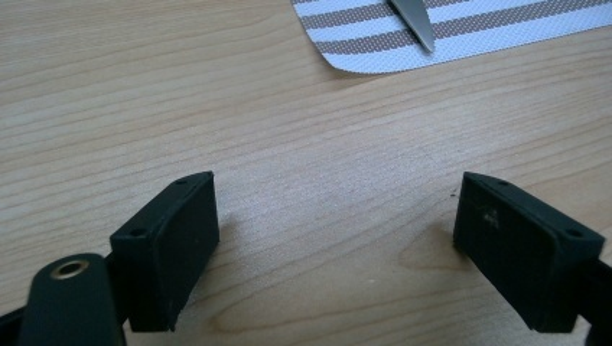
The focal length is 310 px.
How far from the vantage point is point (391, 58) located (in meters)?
0.144

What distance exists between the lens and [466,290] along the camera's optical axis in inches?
3.86

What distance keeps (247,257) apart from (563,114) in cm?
14.1

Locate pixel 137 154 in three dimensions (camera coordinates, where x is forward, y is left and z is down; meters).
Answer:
(0.120, 0.065, -0.007)

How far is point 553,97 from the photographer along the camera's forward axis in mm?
135

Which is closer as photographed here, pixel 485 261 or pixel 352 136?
pixel 485 261

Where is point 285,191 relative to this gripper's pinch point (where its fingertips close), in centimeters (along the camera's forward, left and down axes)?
(0.0, 1.7, -0.1)

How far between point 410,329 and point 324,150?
0.219 feet

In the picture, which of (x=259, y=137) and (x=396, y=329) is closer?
(x=396, y=329)

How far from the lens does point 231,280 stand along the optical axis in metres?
0.099

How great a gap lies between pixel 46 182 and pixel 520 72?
20.0 cm

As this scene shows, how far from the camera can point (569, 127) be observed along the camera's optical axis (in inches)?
5.03

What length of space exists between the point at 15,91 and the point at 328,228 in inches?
5.73

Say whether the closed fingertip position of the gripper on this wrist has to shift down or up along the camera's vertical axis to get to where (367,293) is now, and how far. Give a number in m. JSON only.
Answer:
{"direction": "down", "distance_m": 0.030}

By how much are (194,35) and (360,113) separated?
9.0 cm

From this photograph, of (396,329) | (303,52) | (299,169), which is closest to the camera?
(396,329)

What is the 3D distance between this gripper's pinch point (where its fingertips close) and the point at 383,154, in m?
0.026

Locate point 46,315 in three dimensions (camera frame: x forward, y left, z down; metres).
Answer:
(0.050, 0.042, 0.023)

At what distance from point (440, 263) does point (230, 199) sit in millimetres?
75

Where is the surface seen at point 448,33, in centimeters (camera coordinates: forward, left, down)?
(15.2, -6.9, -6.8)

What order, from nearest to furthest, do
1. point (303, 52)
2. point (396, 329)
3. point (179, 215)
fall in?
point (179, 215), point (396, 329), point (303, 52)

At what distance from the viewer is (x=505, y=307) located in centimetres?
9.6

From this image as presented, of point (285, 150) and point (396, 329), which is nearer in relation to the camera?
point (396, 329)

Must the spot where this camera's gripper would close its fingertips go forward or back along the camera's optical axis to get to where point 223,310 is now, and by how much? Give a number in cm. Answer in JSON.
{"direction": "back", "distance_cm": 1.9}

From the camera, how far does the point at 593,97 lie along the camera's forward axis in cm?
13.5

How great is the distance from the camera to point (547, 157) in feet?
0.397

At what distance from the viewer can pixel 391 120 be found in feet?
0.422
